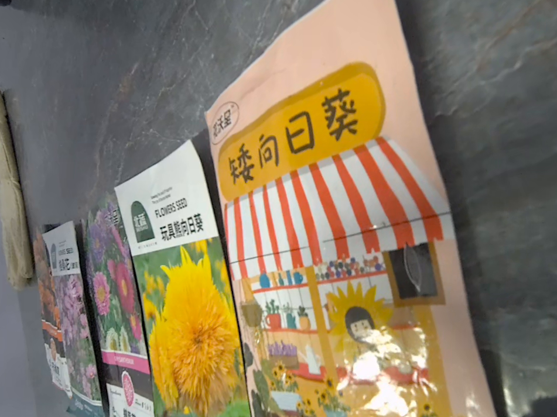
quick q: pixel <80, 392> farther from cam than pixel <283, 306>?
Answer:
Yes
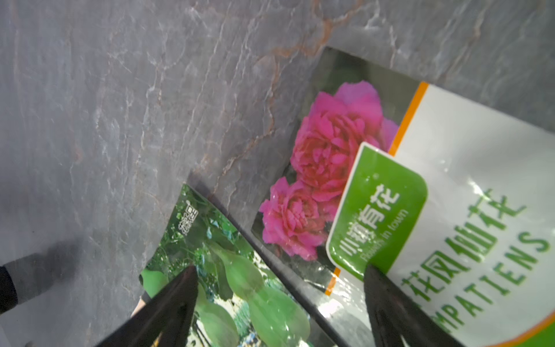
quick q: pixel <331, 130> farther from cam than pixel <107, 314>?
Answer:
No
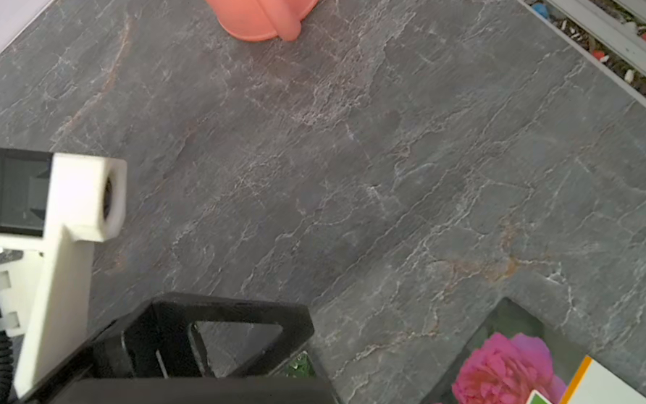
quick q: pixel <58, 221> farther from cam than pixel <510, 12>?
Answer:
No
